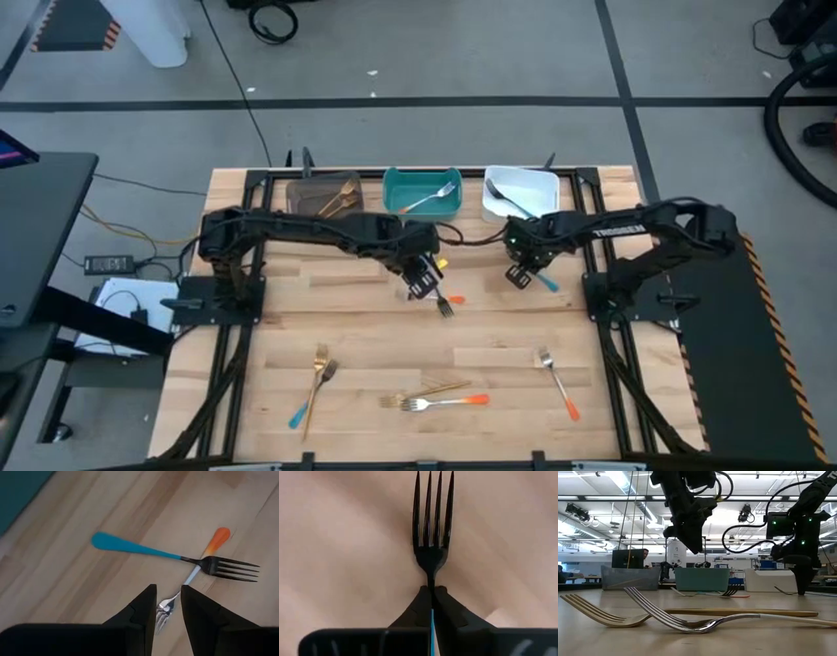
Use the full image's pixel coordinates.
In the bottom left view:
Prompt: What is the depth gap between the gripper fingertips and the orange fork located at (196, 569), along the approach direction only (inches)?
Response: about 4.2 in

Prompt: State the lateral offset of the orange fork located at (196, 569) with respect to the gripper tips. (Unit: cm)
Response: right 4.2 cm

